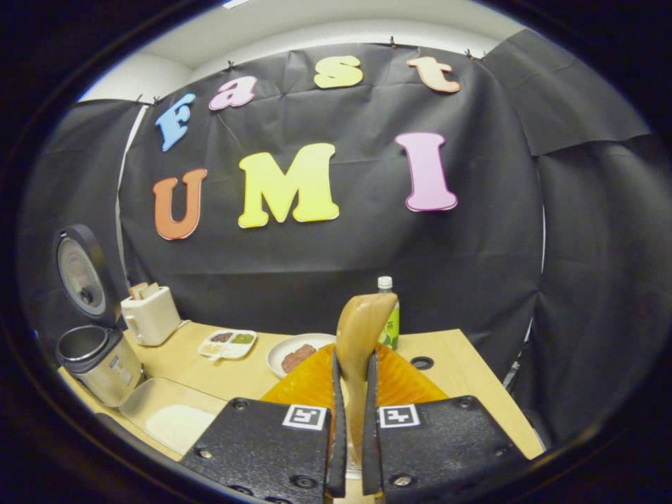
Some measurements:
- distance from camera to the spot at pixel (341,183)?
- Depth: 25.8 inches.
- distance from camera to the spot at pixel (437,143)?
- Depth: 22.0 inches.
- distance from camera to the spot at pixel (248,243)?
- Depth: 27.8 inches.
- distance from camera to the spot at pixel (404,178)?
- Depth: 23.7 inches.
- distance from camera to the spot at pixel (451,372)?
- Depth: 13.2 inches.
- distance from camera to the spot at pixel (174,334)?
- Depth: 21.5 inches.
